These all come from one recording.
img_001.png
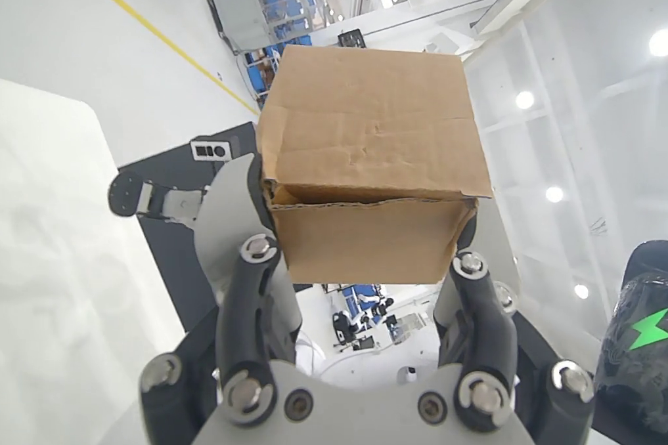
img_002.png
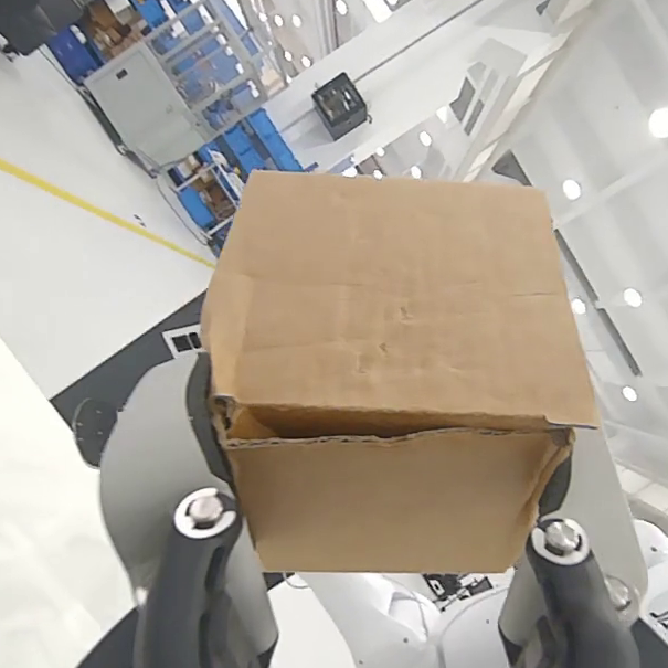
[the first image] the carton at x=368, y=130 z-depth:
11 cm
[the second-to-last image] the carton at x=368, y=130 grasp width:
7 cm
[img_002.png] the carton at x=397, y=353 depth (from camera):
11 cm
